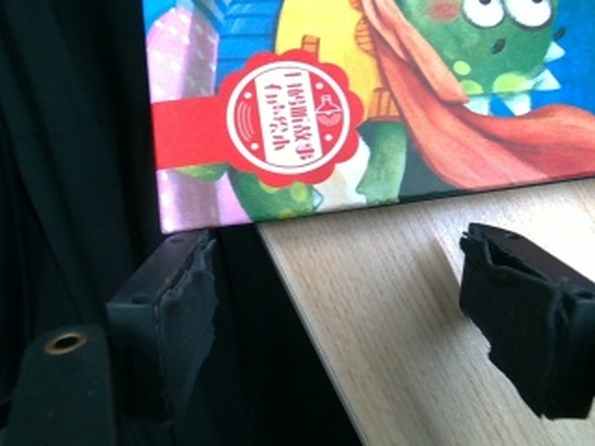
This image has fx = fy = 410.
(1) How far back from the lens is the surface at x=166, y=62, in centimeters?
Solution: About 9.5 centimeters.
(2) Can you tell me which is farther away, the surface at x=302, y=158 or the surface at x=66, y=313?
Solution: The surface at x=66, y=313.
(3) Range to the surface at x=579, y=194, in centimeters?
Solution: About 11.1 centimeters.
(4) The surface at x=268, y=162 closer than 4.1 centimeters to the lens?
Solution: No.
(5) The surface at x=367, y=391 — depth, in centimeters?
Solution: About 9.7 centimeters.
